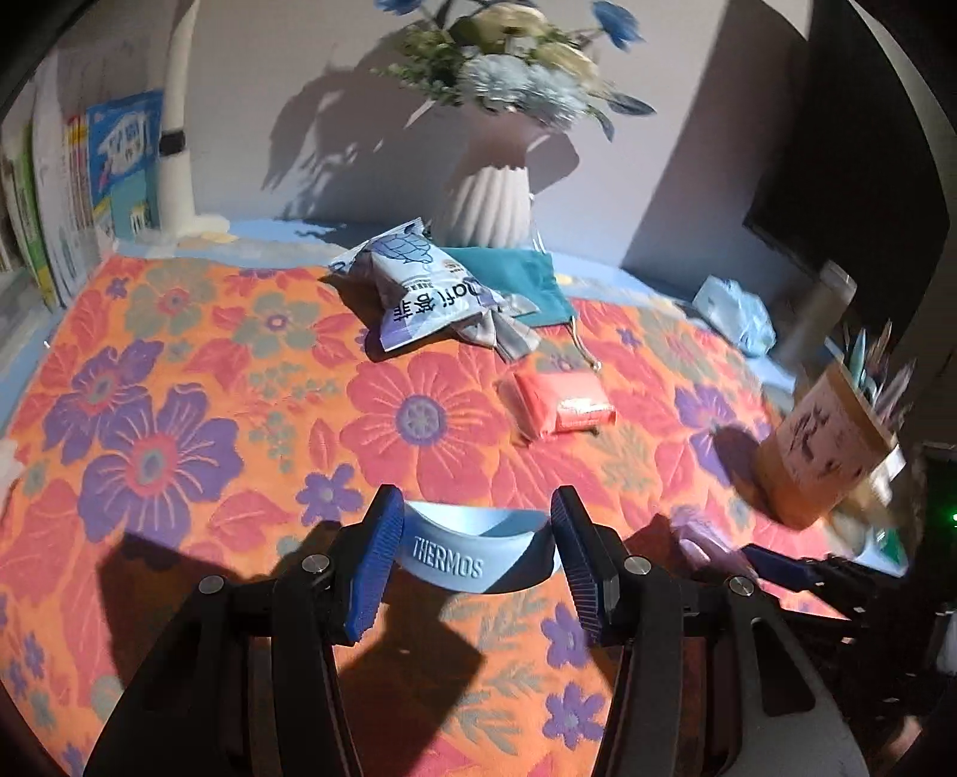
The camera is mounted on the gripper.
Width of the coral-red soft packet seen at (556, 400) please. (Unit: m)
0.038 m
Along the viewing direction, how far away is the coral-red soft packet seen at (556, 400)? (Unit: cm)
21.8 cm
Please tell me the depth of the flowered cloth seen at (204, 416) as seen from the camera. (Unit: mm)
171 mm
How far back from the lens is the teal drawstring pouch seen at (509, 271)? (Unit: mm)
316 mm
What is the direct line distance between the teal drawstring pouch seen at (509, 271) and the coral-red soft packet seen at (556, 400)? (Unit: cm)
15.3 cm
